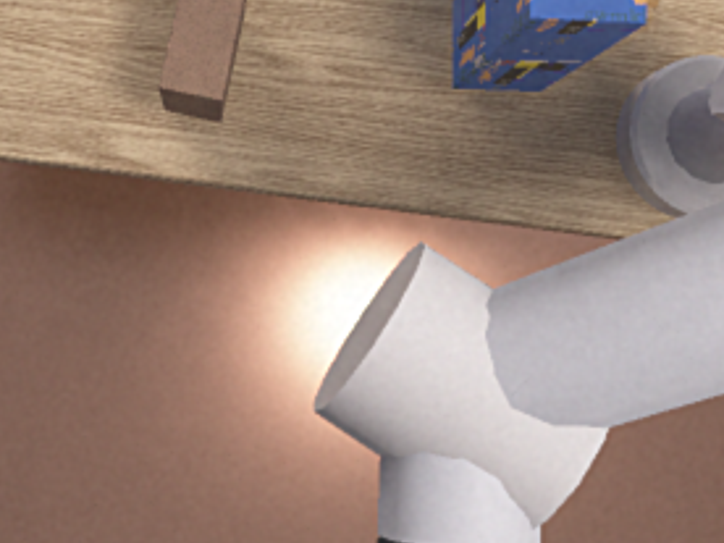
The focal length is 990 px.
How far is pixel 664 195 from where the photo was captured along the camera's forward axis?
781mm

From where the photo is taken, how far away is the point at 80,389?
5.195 ft

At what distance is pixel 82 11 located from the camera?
75.2 centimetres

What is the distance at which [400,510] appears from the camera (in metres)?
0.461

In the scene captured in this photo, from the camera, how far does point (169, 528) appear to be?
159.9 cm

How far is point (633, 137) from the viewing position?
0.780 meters

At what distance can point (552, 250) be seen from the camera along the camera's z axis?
1705 mm

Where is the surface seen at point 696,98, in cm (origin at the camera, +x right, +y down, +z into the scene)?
(24.2, -12.8, 74.9)

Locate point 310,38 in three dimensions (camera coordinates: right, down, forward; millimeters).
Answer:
(-41, -187, 778)

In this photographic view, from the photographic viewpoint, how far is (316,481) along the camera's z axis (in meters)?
1.636

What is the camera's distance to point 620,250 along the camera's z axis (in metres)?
0.441
